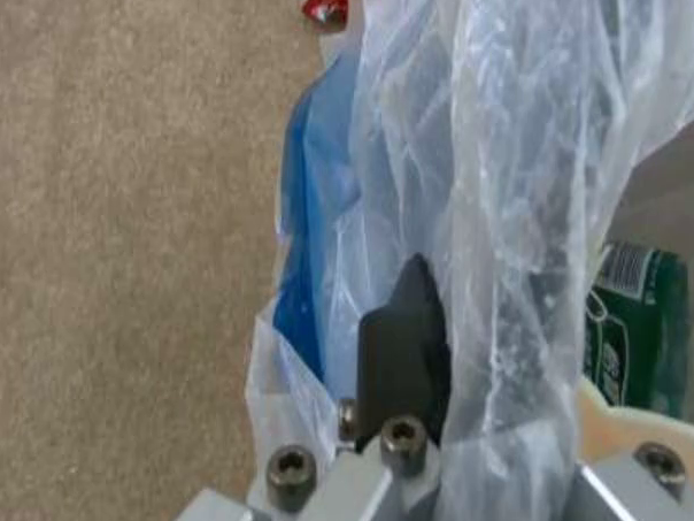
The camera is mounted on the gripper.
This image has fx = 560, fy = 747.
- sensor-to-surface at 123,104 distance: 0.48 m
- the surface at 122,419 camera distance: 0.38 m
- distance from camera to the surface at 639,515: 0.07 m
